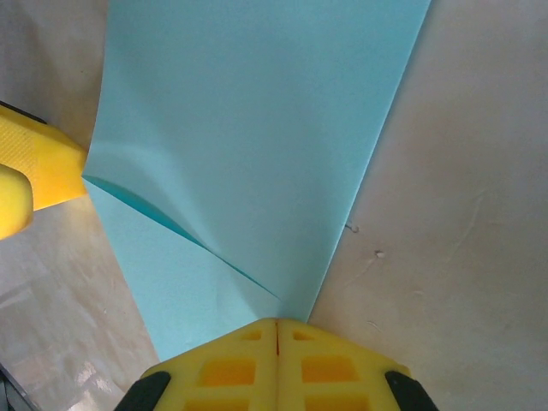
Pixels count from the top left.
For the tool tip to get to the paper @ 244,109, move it 0.8 cm to the left, 5.8 cm up and 2.0 cm forward.
